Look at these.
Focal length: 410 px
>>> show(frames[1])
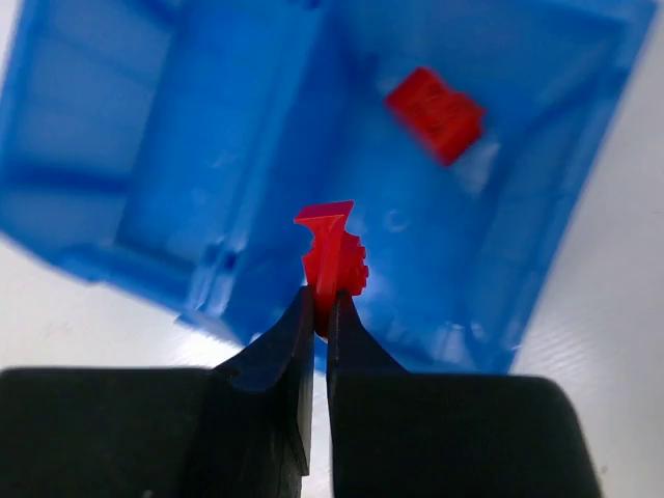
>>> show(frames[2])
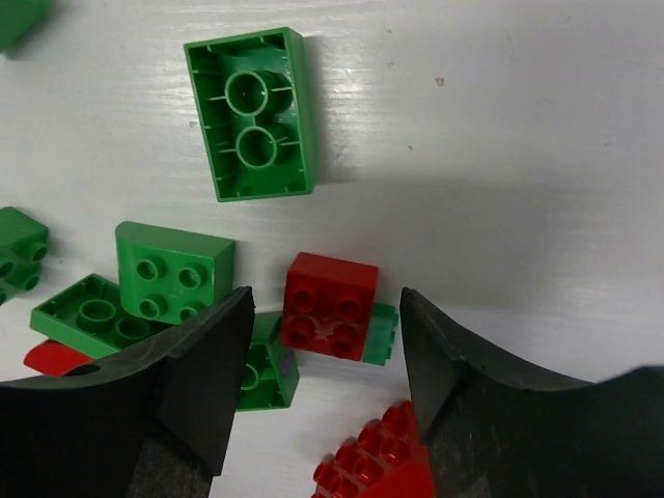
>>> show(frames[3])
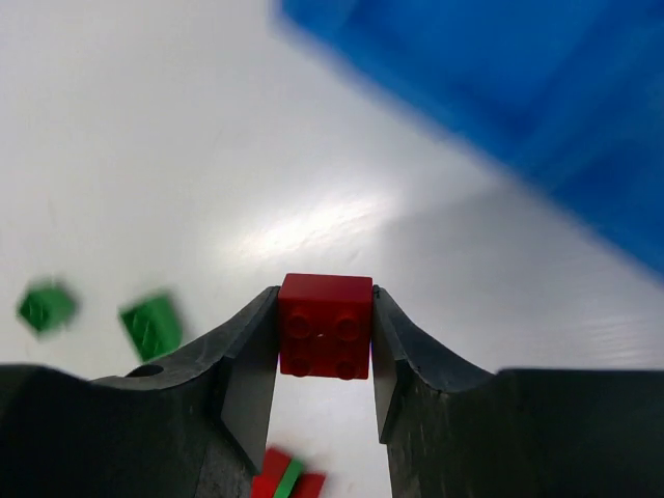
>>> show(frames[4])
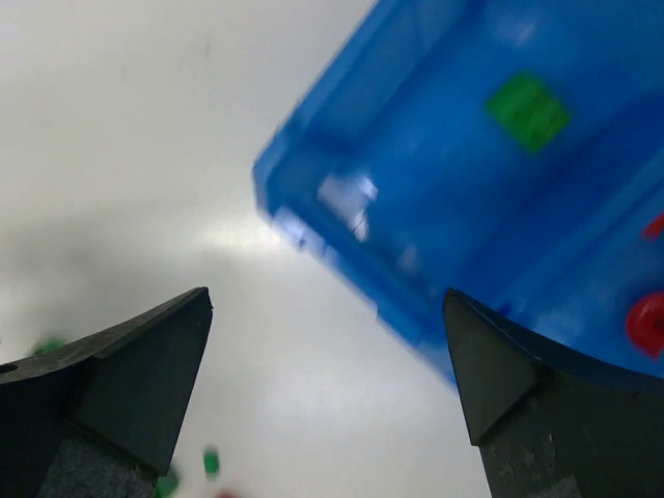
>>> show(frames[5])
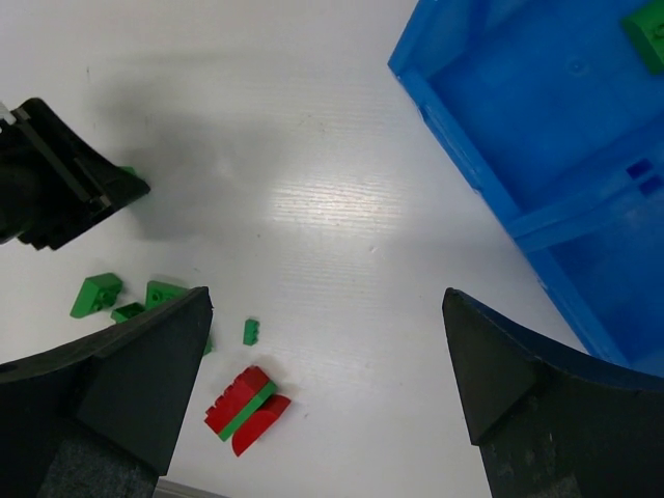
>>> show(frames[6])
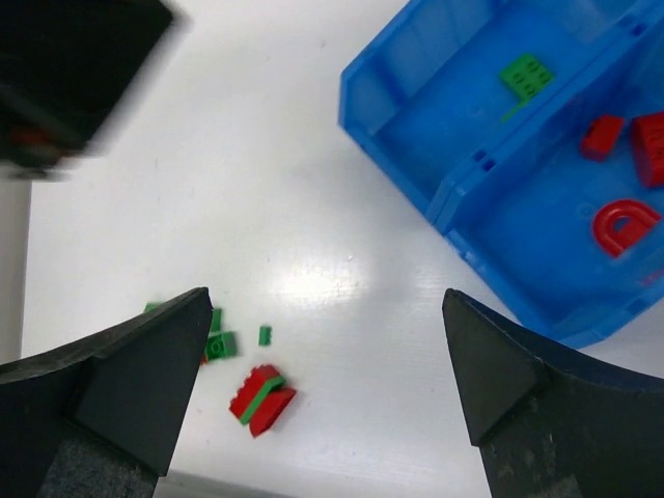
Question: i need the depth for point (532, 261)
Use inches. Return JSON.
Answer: {"value_in": 15.5}

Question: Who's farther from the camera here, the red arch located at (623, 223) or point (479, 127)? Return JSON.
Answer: {"value": "point (479, 127)"}

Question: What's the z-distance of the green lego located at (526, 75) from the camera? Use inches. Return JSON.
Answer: {"value_in": 15.6}

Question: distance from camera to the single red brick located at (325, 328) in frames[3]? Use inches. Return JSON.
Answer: {"value_in": 5.2}

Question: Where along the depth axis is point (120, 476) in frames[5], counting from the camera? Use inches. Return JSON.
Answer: {"value_in": 3.6}

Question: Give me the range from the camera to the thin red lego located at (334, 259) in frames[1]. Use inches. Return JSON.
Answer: {"value_in": 5.3}

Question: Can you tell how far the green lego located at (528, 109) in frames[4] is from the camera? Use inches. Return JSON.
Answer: {"value_in": 10.4}

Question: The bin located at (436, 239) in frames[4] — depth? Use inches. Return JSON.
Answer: {"value_in": 12.1}

